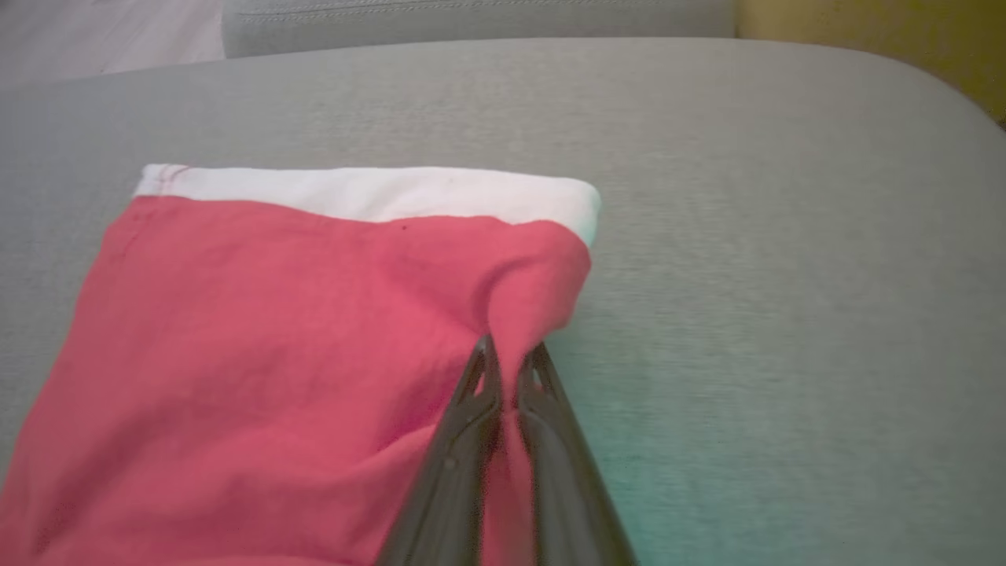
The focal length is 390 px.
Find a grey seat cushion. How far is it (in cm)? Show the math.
Position in the image: (270, 26)
Edges: (222, 29), (733, 29)
Size in the image = 733 − 222 = 511 px
True size ≈ 54.1 cm
Depth = focal length × true size / size in the image = 390 × 54.1 / 511 = 41.3 cm
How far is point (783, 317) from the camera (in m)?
0.158
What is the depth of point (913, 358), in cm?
15.0
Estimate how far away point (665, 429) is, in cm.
13.9
